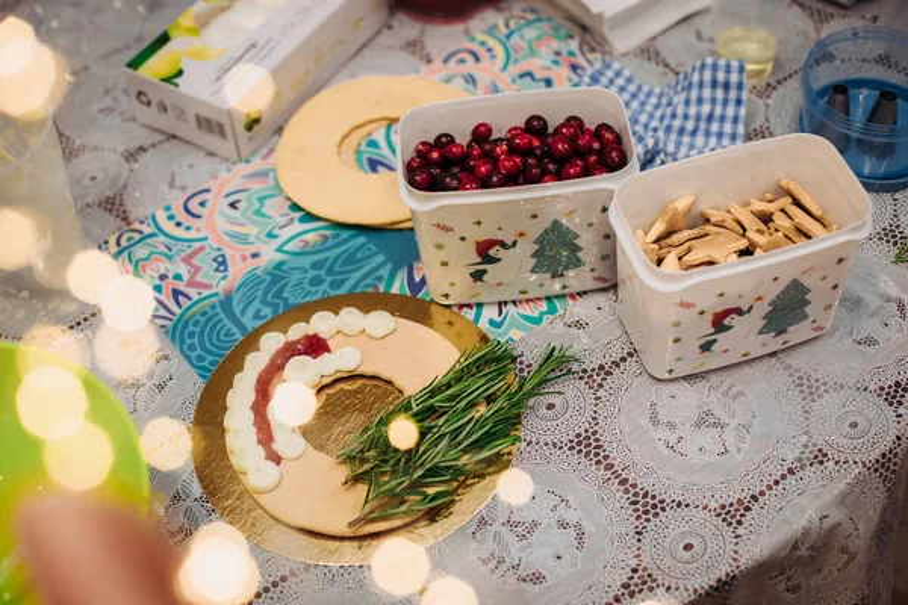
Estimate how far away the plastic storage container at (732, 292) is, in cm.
88.4
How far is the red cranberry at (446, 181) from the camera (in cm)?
91.5
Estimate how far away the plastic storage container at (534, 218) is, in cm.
94.7
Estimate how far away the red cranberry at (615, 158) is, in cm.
91.7
